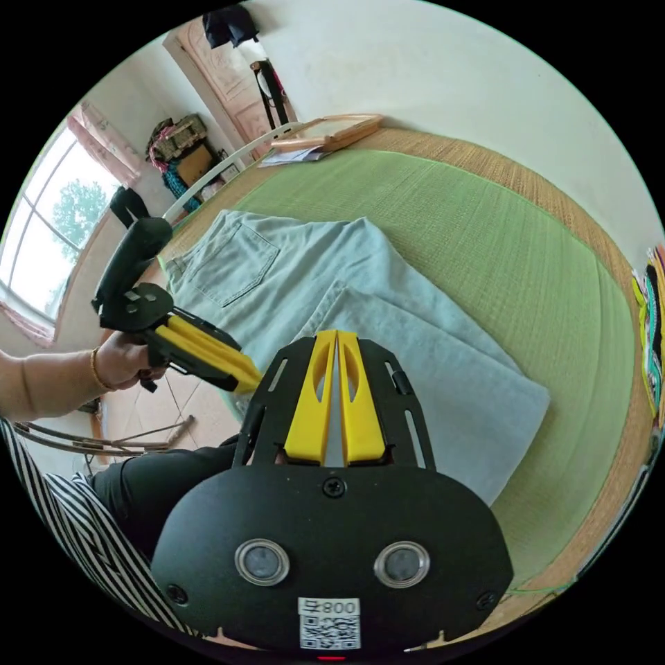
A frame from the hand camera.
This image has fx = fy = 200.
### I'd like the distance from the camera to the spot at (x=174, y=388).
The depth is 125.5 centimeters.

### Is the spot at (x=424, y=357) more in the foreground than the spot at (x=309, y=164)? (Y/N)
Y

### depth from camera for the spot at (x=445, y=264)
About 32.0 centimeters.

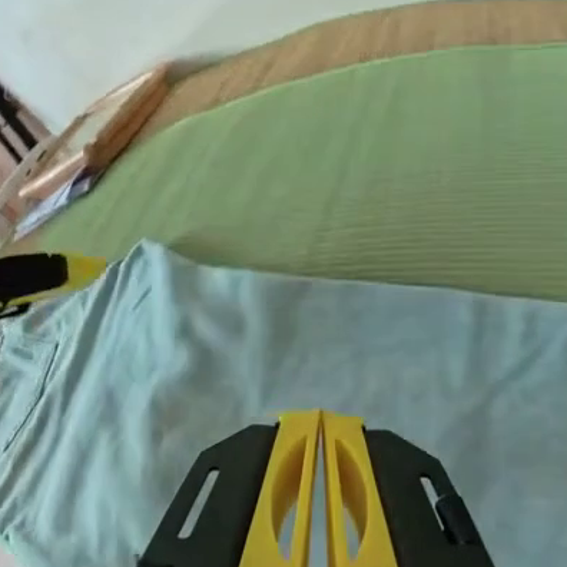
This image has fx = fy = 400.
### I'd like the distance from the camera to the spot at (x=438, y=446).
The depth is 23.3 centimeters.

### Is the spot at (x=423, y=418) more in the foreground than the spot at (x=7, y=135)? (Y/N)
Y

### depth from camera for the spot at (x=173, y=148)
About 83.3 centimeters.

